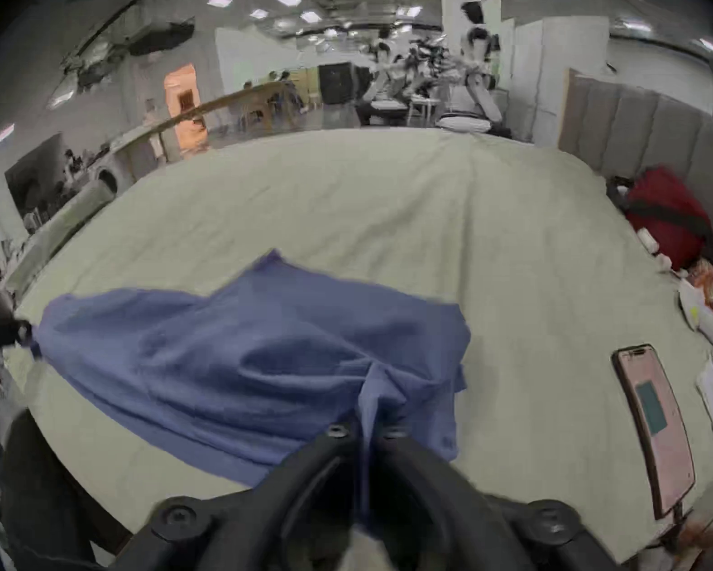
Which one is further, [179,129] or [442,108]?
[179,129]

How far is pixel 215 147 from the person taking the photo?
4377mm

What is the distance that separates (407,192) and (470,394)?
1.036 feet

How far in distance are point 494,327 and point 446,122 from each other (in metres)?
2.418

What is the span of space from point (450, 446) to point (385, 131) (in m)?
0.951

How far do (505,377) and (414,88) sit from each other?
16.582 feet

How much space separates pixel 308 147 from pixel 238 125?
6.788 meters

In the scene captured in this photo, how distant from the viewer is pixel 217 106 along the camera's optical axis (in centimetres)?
143.2

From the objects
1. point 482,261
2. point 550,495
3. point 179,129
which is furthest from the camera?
point 179,129

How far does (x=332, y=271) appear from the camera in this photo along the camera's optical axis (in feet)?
0.841

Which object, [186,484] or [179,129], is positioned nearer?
[186,484]

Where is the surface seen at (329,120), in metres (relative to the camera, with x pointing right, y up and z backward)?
(-0.545, 3.213, -4.360)

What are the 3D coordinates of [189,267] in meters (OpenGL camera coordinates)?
(-0.219, 0.028, -0.292)

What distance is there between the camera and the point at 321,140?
75.5 cm

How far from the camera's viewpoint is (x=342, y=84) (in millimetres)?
6205

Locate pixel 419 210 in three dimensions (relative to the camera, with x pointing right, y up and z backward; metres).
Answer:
(0.085, 0.104, -0.337)

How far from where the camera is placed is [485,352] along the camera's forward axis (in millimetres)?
177

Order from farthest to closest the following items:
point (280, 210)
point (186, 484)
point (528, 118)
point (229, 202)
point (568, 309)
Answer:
point (528, 118)
point (229, 202)
point (280, 210)
point (568, 309)
point (186, 484)

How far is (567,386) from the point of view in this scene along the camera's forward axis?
5.62 inches

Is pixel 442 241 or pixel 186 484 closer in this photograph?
pixel 186 484

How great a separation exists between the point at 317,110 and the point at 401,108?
12.896 feet

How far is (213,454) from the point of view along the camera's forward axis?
0.123 m

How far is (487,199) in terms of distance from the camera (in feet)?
1.180
